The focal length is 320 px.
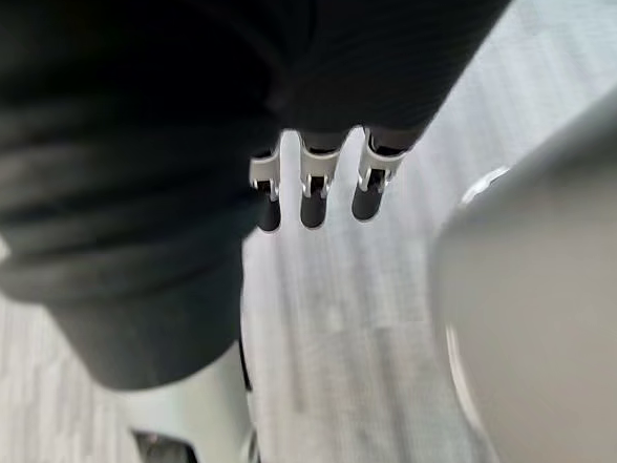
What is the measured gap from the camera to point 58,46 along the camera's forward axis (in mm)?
39

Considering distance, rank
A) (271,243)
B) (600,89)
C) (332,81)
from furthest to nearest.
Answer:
(271,243)
(600,89)
(332,81)

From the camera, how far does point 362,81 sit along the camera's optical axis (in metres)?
0.07

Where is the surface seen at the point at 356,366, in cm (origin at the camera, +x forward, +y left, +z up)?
(57.8, -8.8, -25.1)

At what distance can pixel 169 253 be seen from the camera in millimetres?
57

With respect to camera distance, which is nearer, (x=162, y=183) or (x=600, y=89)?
(x=162, y=183)

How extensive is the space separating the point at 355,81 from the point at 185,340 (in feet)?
0.23

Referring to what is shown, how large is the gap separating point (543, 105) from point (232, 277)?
2.034ft

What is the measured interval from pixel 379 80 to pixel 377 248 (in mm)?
540

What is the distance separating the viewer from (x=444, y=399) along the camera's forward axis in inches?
20.02

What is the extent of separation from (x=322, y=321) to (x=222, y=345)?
0.57 m

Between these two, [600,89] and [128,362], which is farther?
[600,89]

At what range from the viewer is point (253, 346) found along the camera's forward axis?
0.69m

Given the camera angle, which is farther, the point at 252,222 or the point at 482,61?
the point at 482,61

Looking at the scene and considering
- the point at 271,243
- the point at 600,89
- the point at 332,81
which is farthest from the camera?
the point at 271,243

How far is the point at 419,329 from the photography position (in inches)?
21.40

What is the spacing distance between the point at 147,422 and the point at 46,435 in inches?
57.22

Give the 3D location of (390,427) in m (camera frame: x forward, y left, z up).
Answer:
(0.534, -0.141, -0.336)

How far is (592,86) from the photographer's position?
49.5 centimetres

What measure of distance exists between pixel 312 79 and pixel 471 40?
35mm

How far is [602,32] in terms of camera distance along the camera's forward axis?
0.50 metres

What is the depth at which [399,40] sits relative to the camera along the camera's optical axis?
6.6 centimetres

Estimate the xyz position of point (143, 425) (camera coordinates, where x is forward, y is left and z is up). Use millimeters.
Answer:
(72, 40, -47)
